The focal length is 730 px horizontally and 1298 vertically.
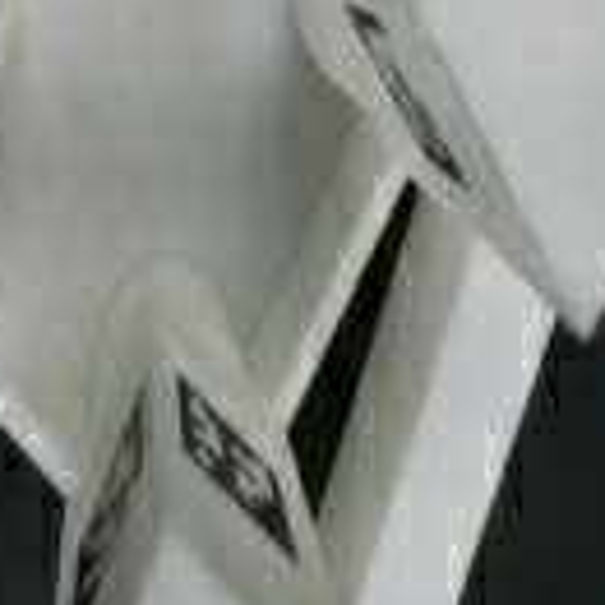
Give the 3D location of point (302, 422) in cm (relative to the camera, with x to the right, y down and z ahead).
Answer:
(0.0, 1.6, 17.8)

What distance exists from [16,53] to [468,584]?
134 mm

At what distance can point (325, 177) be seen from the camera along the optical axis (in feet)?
0.545

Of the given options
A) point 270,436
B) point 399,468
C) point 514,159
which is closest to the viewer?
point 514,159

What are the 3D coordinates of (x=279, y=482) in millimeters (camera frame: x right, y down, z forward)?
(-4, 17, 118)

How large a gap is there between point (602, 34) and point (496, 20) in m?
0.011

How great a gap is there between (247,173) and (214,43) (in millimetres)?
18

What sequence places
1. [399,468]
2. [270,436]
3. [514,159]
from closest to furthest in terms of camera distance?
[514,159] → [270,436] → [399,468]

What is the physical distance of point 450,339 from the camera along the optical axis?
0.151 m

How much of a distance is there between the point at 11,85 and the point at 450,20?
10.9 centimetres

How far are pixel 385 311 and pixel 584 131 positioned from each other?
0.324 feet

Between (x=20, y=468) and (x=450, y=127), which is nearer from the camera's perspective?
(x=450, y=127)

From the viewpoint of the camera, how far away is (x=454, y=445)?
0.154 metres

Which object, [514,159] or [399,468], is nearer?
[514,159]

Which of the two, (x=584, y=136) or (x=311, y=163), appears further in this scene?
(x=311, y=163)

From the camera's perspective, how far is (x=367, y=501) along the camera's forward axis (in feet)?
0.530

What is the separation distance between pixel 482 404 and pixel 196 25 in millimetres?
75

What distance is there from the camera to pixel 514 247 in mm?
90

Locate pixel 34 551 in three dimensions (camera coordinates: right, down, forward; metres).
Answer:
(-0.064, 0.034, 0.169)

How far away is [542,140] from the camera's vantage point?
3.05 inches

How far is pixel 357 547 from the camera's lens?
16.0 cm

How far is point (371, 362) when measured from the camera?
175 millimetres

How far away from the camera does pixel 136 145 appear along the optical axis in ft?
0.521
